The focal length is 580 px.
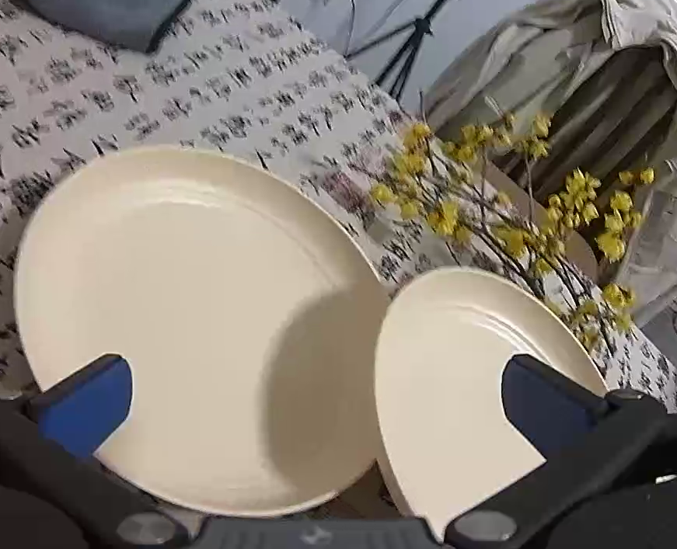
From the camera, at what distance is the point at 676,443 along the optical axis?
0.087m

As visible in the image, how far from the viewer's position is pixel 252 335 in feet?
0.996

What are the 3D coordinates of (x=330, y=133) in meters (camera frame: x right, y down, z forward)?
(-0.006, -0.111, 0.449)

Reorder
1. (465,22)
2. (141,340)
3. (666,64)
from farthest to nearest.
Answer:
(465,22)
(666,64)
(141,340)

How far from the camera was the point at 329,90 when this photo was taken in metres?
0.488

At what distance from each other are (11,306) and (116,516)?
0.693ft

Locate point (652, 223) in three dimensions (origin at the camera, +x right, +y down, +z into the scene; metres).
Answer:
(0.616, -0.087, 1.019)

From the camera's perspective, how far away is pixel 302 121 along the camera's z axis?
0.439 m

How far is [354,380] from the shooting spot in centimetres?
30.5

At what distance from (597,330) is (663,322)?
7.829ft

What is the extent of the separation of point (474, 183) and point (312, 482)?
339 mm

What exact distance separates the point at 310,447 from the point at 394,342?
6.8 cm

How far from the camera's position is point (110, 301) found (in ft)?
0.876

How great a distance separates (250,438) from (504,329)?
179 mm

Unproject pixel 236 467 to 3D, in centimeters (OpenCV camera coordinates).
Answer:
(-4.6, 8.9, 25.4)

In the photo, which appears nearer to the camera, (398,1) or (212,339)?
(212,339)

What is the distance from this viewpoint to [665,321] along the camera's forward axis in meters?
2.437

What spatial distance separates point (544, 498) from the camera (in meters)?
0.071

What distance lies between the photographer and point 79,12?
0.350 meters

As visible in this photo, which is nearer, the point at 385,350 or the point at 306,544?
the point at 306,544

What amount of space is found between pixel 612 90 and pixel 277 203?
0.921 m

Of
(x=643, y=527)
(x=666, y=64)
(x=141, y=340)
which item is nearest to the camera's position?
(x=643, y=527)
